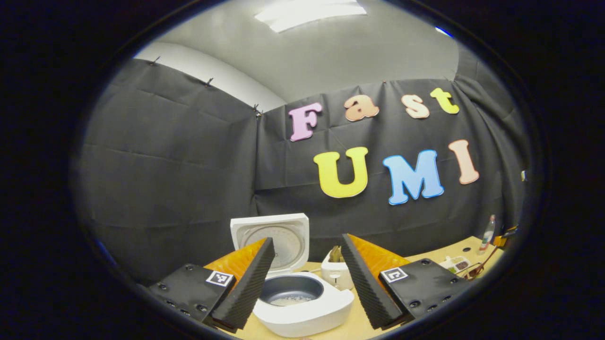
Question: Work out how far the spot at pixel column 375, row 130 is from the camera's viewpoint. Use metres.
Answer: 0.886 metres

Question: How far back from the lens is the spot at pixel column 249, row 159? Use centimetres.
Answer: 126.0 centimetres

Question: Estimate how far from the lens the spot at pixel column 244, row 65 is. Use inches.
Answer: 74.5 inches

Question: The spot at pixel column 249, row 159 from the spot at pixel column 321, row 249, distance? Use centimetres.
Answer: 100.3 centimetres

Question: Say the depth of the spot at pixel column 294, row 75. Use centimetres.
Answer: 225.9 centimetres

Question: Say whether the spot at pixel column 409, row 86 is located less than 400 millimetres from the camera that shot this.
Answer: no

